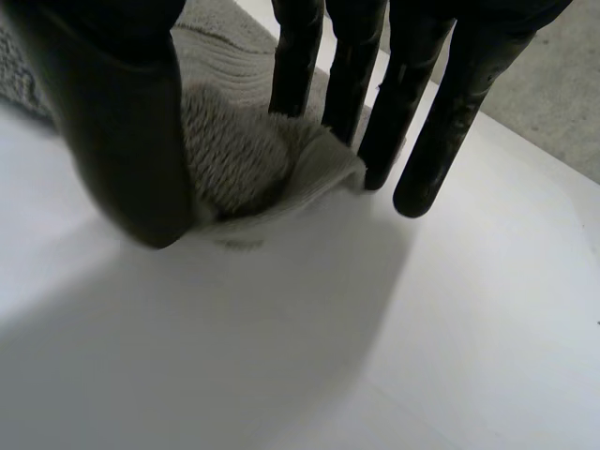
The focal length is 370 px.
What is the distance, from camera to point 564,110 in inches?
19.67

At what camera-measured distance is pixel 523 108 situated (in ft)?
1.702

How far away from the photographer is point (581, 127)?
0.500 m

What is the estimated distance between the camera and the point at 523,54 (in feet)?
1.619

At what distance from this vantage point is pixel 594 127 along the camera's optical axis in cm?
49.4

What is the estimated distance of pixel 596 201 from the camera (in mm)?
457

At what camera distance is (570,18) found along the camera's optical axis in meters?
0.459

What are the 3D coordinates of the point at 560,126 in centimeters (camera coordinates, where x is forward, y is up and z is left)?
(50.9, 13.4, -36.7)

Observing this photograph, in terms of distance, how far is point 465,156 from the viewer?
395 millimetres

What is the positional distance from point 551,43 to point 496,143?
160 millimetres

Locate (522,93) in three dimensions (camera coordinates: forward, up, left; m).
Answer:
(0.512, 0.180, -0.316)

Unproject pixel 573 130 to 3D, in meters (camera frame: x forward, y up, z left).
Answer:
(0.505, 0.126, -0.382)

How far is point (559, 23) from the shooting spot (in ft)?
1.528
